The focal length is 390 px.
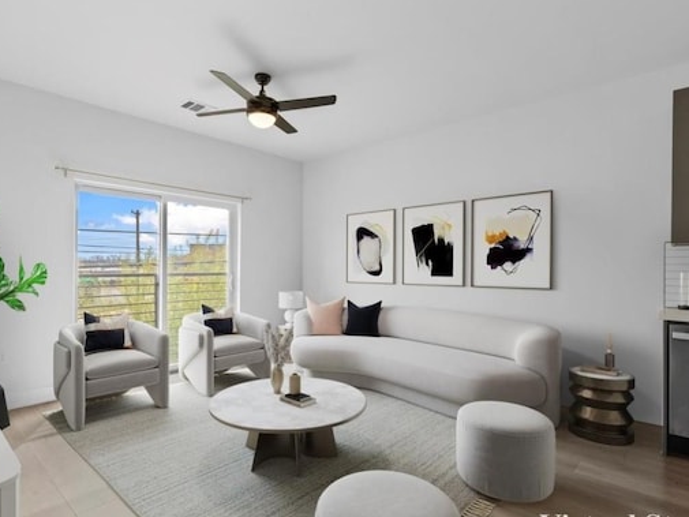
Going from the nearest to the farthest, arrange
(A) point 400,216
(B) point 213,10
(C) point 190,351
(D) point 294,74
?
(B) point 213,10 < (D) point 294,74 < (C) point 190,351 < (A) point 400,216

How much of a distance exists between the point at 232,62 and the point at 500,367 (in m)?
3.16

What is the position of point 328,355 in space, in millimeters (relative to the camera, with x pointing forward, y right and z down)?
(3956, -178, 995)

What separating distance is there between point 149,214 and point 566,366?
4.50 m

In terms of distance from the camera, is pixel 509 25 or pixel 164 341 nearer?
pixel 509 25

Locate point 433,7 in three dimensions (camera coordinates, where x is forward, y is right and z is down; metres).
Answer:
(2.40, 0.53, -1.52)

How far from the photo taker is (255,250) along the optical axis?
524cm

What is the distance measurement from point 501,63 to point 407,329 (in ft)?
8.73

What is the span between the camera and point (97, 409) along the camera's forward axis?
10.7 ft

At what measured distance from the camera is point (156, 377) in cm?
330

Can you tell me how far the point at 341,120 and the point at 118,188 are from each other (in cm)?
249

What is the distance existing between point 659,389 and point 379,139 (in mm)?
3693

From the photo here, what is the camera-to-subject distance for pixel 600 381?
2886 mm

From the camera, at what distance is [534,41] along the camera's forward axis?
2773mm

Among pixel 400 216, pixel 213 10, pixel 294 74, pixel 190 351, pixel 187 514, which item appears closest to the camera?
pixel 187 514

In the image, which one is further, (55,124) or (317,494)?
(55,124)

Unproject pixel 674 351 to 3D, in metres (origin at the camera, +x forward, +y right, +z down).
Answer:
(2.61, 2.14, 0.61)

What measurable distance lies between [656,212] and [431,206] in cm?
198

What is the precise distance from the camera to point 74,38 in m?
2.65

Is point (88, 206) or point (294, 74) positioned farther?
point (88, 206)

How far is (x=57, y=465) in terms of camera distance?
2352mm

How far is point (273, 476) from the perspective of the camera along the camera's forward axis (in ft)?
7.53

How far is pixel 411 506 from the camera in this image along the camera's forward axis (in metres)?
1.45
